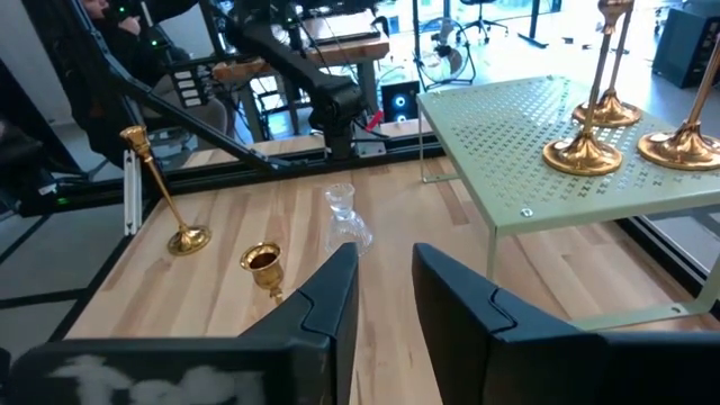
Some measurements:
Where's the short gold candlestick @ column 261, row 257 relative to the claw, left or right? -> left
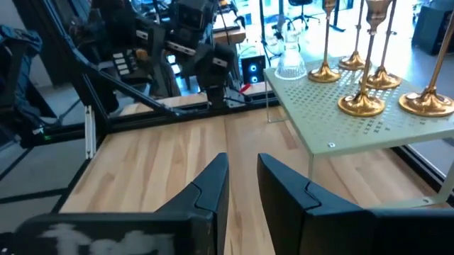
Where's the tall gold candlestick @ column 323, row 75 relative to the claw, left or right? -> right
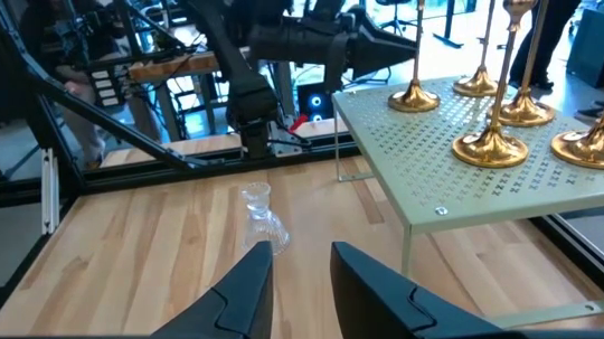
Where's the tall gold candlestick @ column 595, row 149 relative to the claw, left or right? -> right
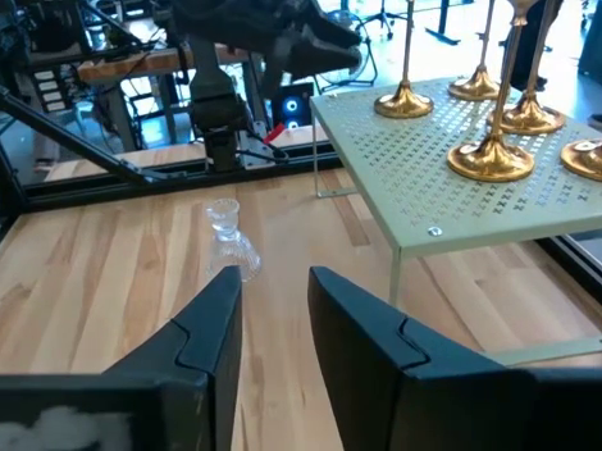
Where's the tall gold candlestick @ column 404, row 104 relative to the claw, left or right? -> right
